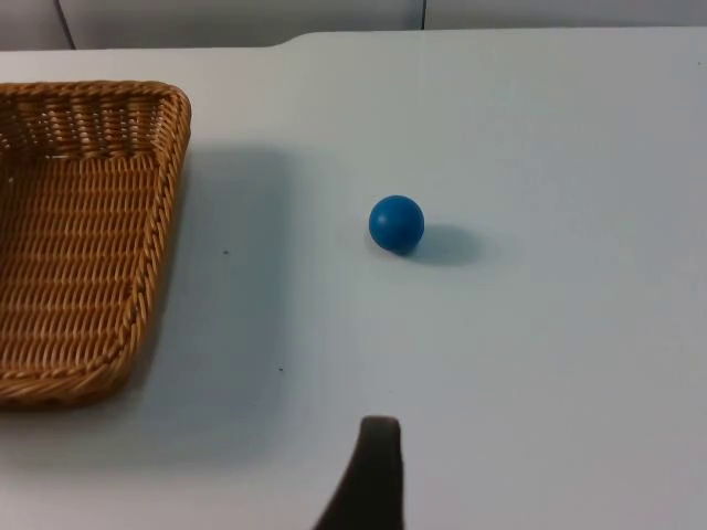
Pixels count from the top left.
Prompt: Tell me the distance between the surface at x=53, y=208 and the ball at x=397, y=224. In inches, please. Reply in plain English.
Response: It's about 11.0 inches.

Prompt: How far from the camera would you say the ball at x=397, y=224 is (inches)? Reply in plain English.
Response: 19.6 inches, roughly.

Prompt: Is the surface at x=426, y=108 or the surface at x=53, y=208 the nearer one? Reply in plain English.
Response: Looks like the surface at x=53, y=208.

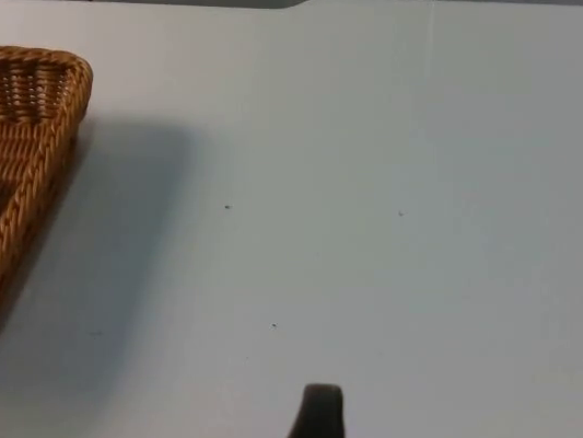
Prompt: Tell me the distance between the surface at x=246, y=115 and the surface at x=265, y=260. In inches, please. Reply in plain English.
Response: It's about 6.9 inches.

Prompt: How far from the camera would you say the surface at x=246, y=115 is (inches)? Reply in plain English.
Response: 24.3 inches, roughly.

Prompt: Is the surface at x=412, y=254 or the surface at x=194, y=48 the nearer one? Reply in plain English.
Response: Looks like the surface at x=412, y=254.

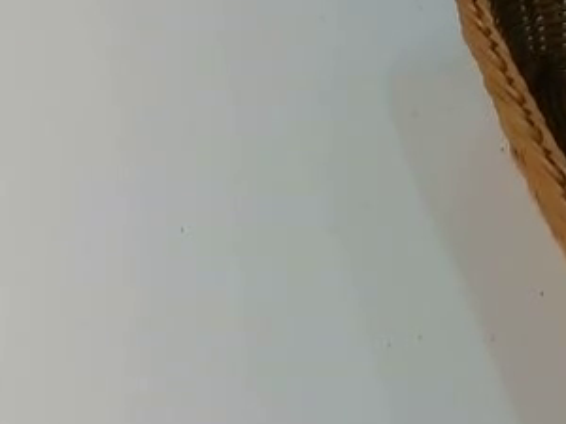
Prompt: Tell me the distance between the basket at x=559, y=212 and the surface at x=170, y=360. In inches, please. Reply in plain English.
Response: It's about 6.9 inches.

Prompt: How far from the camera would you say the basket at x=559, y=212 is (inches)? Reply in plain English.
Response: 18.5 inches, roughly.

